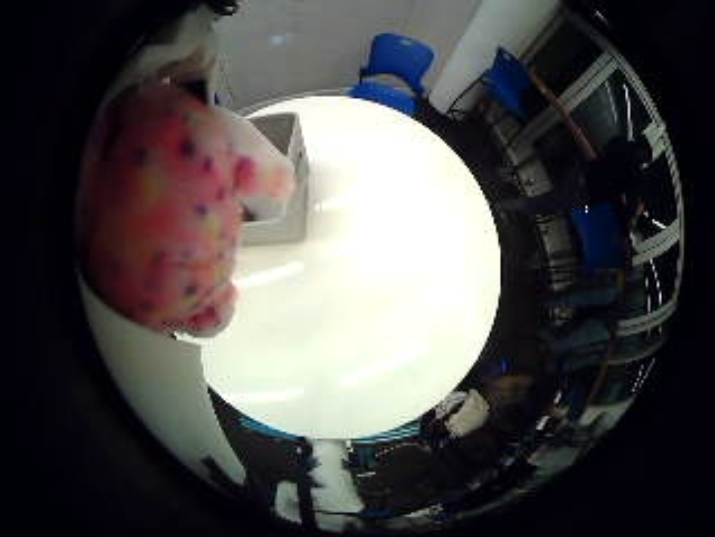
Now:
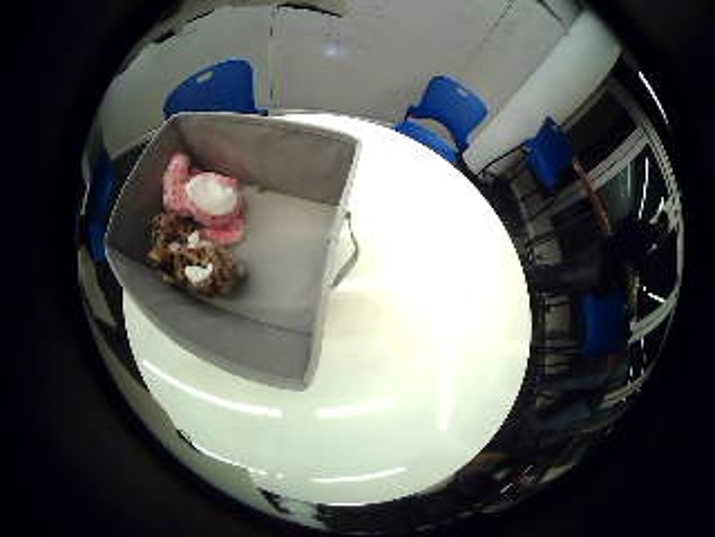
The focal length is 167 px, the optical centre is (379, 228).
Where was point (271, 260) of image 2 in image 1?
[270, 201]
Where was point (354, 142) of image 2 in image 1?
[295, 115]
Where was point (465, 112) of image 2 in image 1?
[414, 60]
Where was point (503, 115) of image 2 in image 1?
[457, 53]
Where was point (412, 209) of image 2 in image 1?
[358, 147]
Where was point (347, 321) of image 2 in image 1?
[324, 225]
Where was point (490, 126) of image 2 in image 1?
[447, 66]
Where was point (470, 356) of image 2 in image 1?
[428, 245]
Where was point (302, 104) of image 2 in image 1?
[263, 96]
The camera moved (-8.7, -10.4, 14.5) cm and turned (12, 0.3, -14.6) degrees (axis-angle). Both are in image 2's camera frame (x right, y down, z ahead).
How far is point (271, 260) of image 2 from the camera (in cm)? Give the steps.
Same point in image 1: (270, 201)
Lens distortion: too large to triangulate
Estimated depth ≈ 22.6 cm
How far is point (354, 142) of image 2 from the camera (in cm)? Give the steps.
Same point in image 1: (295, 115)
Lens distortion: too large to triangulate
Estimated depth ≈ 17.0 cm
